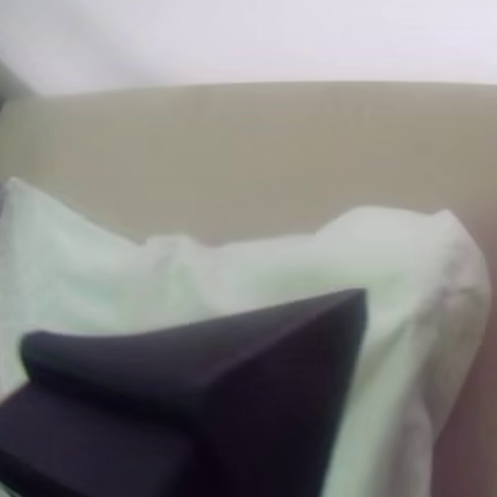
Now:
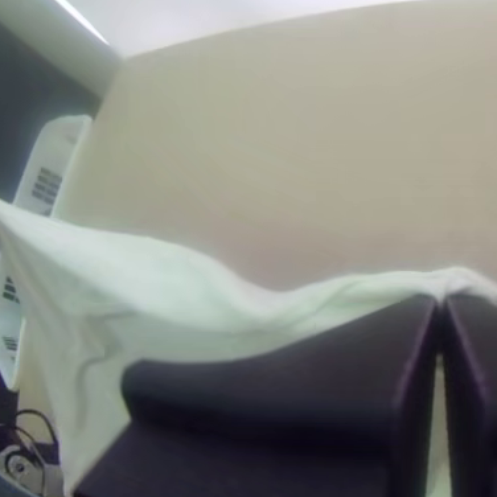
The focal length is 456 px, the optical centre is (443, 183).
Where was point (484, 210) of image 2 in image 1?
hidden
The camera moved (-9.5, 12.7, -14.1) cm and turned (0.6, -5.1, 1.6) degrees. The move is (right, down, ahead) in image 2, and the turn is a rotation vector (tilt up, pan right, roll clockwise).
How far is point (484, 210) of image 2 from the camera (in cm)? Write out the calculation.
Same point in image 1: hidden, so can't triangulate
Depth by eye ≈ 33.2 cm
